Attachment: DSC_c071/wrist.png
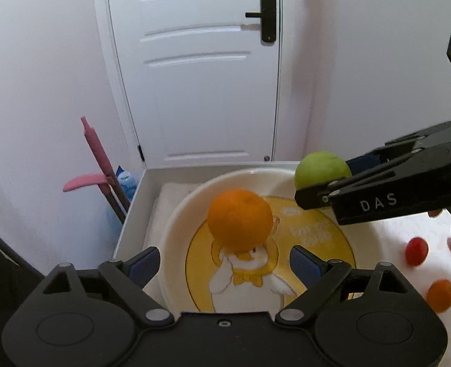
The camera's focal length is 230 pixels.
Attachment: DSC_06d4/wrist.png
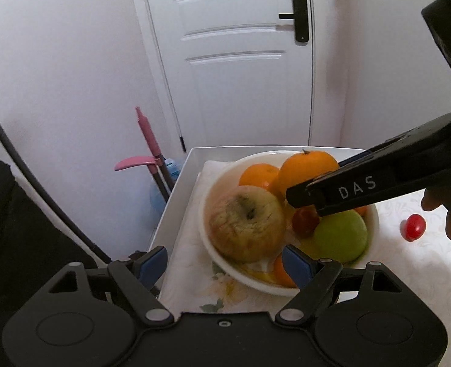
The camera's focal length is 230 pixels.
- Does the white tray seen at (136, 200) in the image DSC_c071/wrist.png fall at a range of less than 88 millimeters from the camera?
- no
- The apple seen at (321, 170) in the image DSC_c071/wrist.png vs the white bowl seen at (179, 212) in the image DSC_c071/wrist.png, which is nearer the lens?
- the apple
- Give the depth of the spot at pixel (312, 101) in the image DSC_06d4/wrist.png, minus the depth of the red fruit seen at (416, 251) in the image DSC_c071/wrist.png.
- 917 millimeters
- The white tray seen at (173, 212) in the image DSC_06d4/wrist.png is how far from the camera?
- 254 millimeters
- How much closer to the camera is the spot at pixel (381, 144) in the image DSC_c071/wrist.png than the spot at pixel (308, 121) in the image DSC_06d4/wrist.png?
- 617 millimeters
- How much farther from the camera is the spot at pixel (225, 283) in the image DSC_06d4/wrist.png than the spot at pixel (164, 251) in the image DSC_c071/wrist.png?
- 35 millimeters
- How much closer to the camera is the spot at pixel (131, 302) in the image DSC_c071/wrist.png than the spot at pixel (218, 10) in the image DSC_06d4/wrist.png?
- 778 millimeters
